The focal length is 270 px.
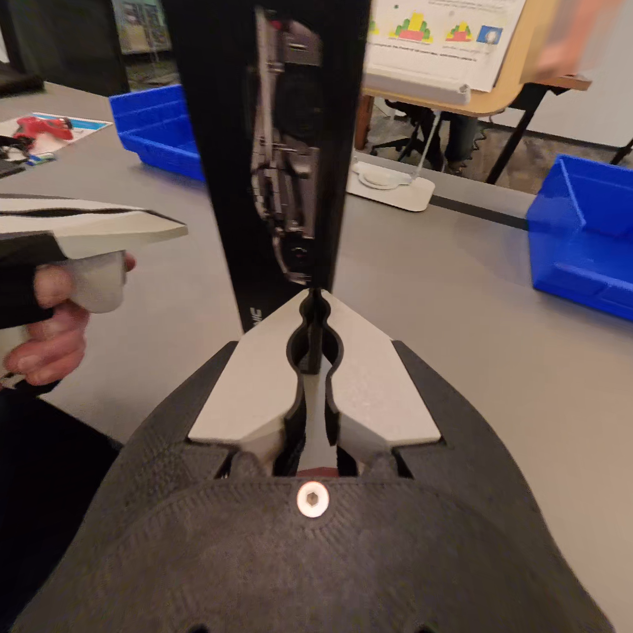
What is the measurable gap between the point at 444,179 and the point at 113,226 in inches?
26.77

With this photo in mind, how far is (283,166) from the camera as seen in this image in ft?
0.395

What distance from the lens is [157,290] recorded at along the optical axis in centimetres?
32.4

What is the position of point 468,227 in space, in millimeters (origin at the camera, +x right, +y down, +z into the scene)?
(278, -161, 483)

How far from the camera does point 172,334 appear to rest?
0.937 feet

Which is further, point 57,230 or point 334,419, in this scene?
point 57,230

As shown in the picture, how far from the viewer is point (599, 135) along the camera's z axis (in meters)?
3.260

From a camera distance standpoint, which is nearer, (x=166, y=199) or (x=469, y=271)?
(x=469, y=271)

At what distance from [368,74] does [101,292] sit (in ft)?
1.611

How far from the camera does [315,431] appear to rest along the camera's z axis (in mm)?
234

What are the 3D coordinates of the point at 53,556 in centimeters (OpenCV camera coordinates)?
(-22.1, 20.1, 22.3)

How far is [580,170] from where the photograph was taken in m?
0.469

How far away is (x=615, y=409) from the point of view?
271 millimetres

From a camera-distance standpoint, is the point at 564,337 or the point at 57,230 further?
the point at 564,337

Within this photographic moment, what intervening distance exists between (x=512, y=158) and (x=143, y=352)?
12.766ft

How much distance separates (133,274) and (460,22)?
0.598 m

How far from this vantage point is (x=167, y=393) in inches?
9.63
